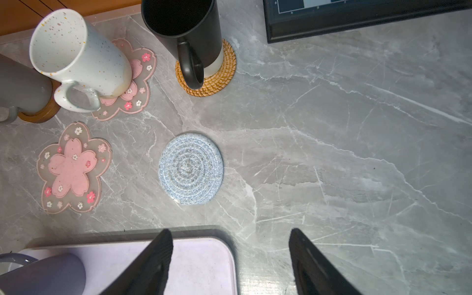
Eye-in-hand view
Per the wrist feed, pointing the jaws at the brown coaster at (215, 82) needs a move up.
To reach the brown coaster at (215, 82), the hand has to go left.
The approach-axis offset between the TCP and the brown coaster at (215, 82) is 22.8cm.
